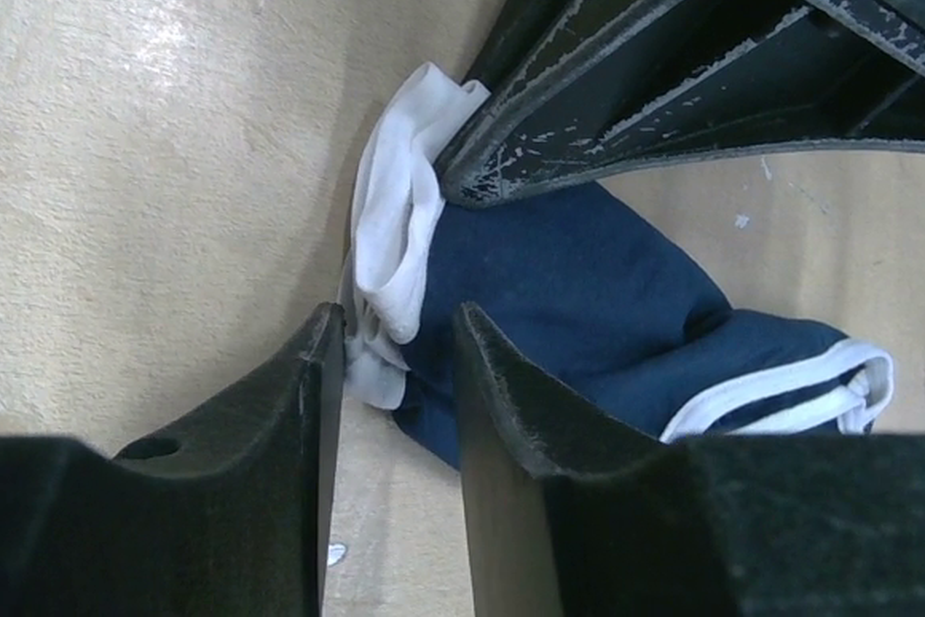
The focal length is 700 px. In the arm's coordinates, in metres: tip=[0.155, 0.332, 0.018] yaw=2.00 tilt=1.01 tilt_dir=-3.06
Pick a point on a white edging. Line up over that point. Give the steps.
White edging: at (405, 193)
Going straight down, the gripper lands at: (398, 316)
Error right in the image ≈ 0.003 m
Error up in the image ≈ 0.026 m
Image right, in the arm's axes = (cos(yaw), sin(yaw)) = (cos(2.00), sin(2.00)) = (-0.416, 0.909)
Image up, in the arm's axes = (-sin(yaw), cos(yaw)) = (-0.909, -0.416)
Move = error right · image right + error up · image up = 0.003 · (-0.416, 0.909) + 0.026 · (-0.909, -0.416) = (-0.025, -0.008) m
New position = tip + move = (0.155, 0.332) + (-0.025, -0.008) = (0.130, 0.324) m
Distance to move = √((-0.025)² + (-0.008)²) = 0.026 m
Lined up already (within 0.02 m)? 0.026 ≥ 0.02, so no
